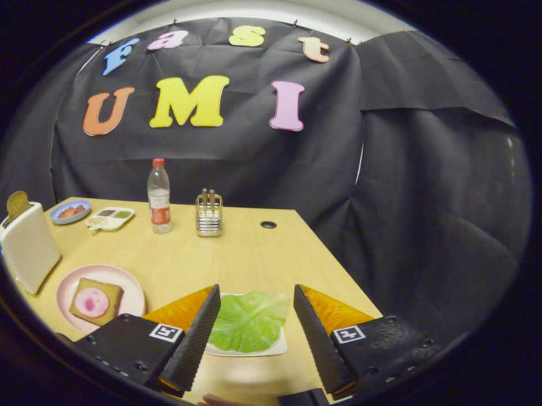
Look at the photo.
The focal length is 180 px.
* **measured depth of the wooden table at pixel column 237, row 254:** 0.436 m
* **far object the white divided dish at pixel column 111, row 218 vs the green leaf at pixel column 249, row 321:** the white divided dish
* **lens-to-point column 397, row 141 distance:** 0.635 m
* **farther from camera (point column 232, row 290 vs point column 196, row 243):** point column 196, row 243
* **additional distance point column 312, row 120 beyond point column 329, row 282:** 0.448 m
